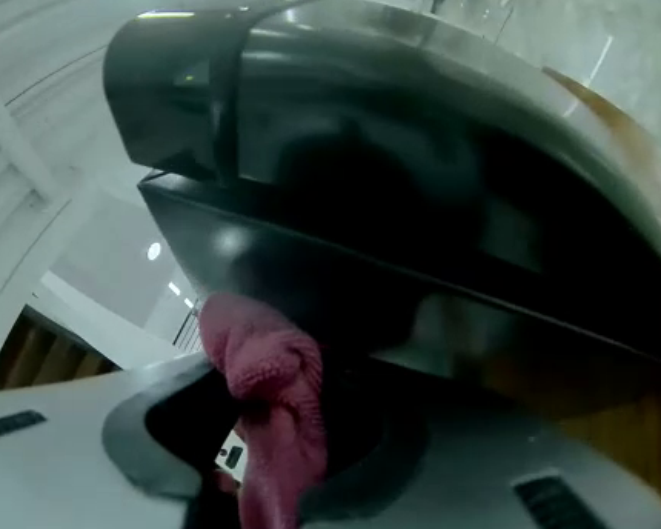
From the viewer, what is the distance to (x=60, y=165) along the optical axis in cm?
79.5

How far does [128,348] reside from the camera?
791 mm

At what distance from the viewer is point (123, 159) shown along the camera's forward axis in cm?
95.9

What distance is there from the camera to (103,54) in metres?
0.708

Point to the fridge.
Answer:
[392, 154]

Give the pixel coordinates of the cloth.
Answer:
(269,408)
